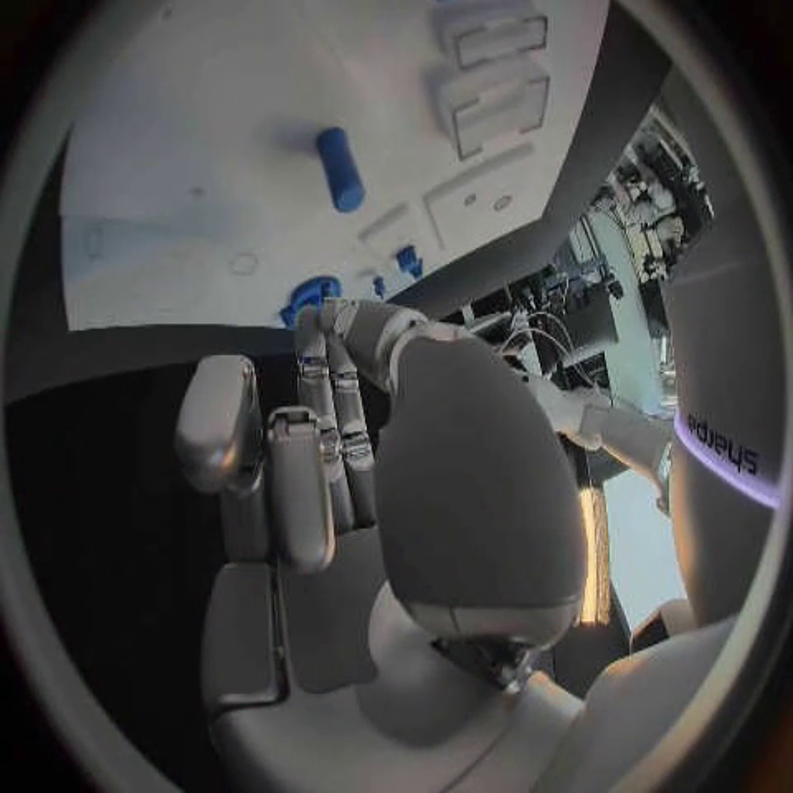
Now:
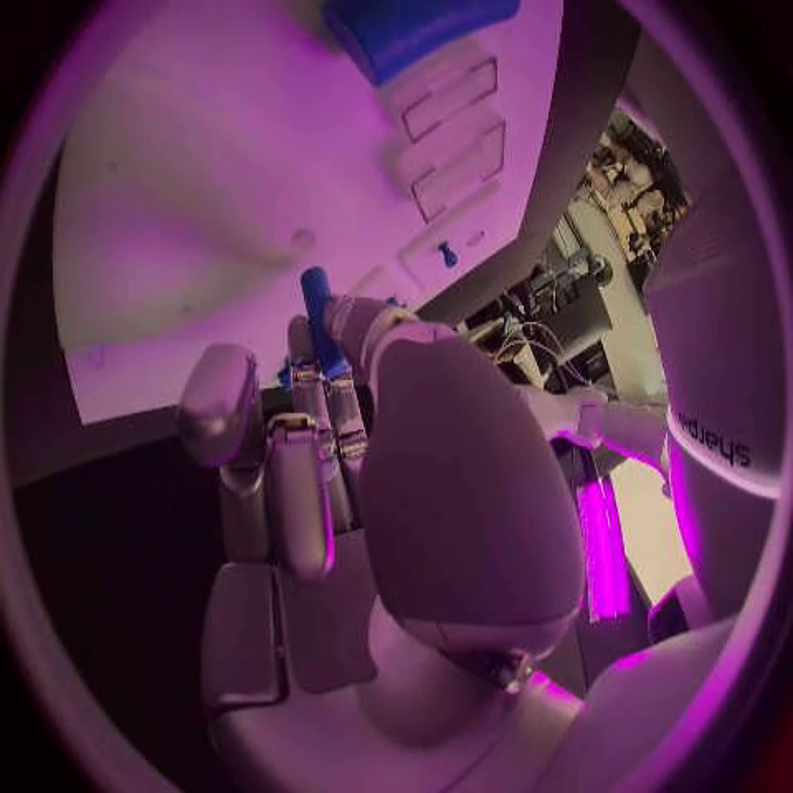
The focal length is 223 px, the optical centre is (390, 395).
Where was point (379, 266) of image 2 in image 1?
[404, 204]
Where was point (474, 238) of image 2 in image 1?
[501, 203]
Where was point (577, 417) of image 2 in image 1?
[580, 417]
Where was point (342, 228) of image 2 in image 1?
[375, 146]
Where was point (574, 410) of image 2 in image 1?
[579, 409]
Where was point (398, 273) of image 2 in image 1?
[422, 219]
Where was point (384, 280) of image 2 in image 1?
[406, 221]
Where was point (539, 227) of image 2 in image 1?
[562, 213]
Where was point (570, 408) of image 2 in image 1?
[576, 407]
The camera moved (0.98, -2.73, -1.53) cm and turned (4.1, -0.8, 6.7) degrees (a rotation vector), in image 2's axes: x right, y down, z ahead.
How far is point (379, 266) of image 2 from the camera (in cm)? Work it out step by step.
Same point in image 1: (404, 204)
Lens distortion: too large to triangulate
Depth by eye ≈ 19.4 cm
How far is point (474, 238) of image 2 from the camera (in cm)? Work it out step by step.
Same point in image 1: (501, 203)
Lens distortion: too large to triangulate
Depth by eye ≈ 22.2 cm
